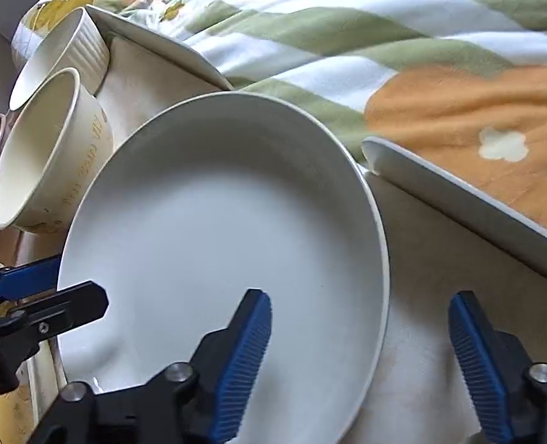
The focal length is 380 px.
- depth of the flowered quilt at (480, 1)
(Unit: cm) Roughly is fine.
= 33
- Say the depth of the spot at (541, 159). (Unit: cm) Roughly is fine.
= 26
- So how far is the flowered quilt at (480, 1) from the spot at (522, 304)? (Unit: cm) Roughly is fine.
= 39
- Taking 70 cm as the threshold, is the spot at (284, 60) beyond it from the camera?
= no
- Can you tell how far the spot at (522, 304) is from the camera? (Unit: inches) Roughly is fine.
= 4
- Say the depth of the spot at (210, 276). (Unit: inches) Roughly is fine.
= 7
